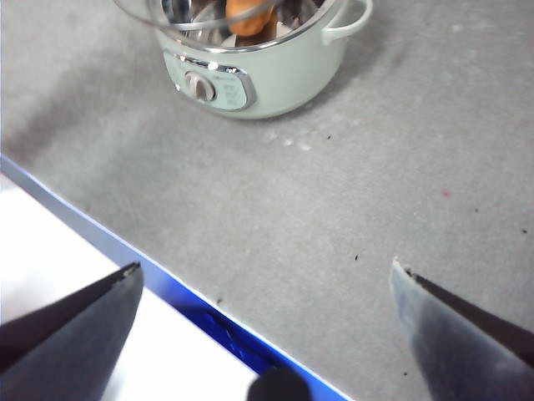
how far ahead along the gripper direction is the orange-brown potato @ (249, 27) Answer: It's 0.411 metres.
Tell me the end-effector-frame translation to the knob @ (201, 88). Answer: It's 0.083 metres left, 0.034 metres up and 0.340 metres forward in the gripper's frame.
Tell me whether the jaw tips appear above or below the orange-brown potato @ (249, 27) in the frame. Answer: The jaw tips appear below the orange-brown potato @ (249, 27) in the frame.
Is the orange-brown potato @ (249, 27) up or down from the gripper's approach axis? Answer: Move up.
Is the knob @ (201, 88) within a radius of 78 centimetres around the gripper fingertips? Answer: yes
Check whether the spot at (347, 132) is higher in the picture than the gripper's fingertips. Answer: Yes.
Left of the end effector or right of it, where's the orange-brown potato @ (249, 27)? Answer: Should be left.
